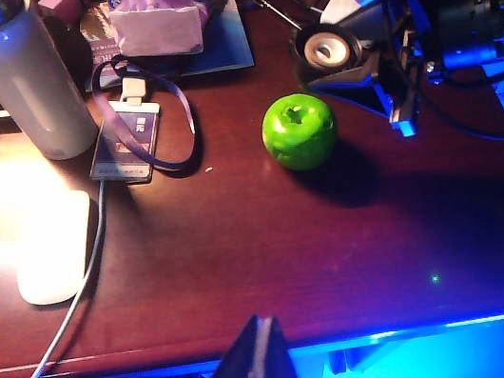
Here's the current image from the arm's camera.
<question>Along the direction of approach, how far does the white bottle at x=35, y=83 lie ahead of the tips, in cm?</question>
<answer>Moving straight along its axis, the tool tip reaches the level of the white bottle at x=35, y=83 after 29.5 cm.</answer>
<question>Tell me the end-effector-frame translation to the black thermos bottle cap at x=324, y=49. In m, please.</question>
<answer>The fingertips will meet the black thermos bottle cap at x=324, y=49 after a gripper-frame move of 0.024 m right, 0.030 m down and 0.319 m forward.</answer>
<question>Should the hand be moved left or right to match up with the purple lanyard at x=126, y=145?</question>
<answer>To line up with the purple lanyard at x=126, y=145, the gripper must shift left.</answer>
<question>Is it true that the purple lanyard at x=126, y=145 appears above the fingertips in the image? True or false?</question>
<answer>True.</answer>
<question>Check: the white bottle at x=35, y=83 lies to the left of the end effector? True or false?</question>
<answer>true</answer>
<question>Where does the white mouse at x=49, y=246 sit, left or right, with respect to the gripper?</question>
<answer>With the gripper as reference, the white mouse at x=49, y=246 sits to the left.</answer>
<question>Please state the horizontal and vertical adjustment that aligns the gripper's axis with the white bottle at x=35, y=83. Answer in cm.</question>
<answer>The alignment correction needed for the white bottle at x=35, y=83 in the gripper's own frame is 23.0 cm left and 5.4 cm down.</answer>
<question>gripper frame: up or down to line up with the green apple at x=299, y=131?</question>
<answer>In the gripper's frame, pointing straight at the green apple at x=299, y=131 requires the gripper to move down.</answer>
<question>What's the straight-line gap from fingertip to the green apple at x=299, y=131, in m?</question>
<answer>The green apple at x=299, y=131 is located 0.345 m from the end effector's fingertips.</answer>
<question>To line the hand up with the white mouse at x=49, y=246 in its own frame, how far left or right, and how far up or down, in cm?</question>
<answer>The sideways and vertical offset from the gripper's axis to the white mouse at x=49, y=246 is 23.3 cm left and 19.8 cm down.</answer>
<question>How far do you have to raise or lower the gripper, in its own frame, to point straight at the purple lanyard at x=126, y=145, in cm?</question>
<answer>For the arm to point straight at the purple lanyard at x=126, y=145, its up/down shift in gripper coordinates is 14.8 cm down.</answer>
